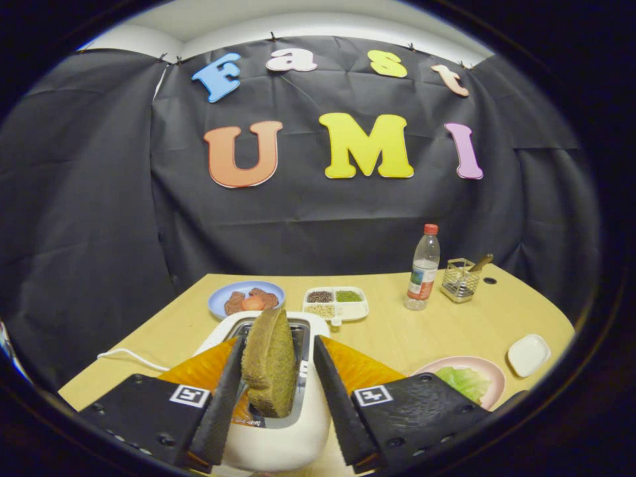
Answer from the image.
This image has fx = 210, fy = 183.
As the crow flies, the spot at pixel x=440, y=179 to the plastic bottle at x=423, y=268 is 22 inches.
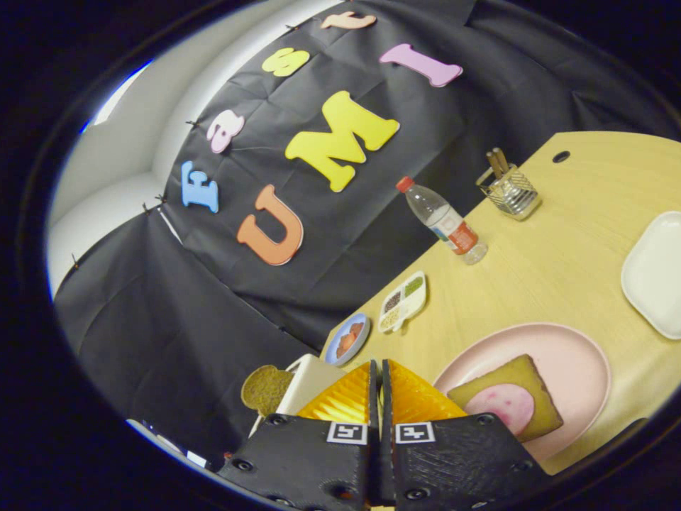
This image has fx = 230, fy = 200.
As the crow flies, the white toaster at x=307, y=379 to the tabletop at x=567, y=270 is 15 inches.
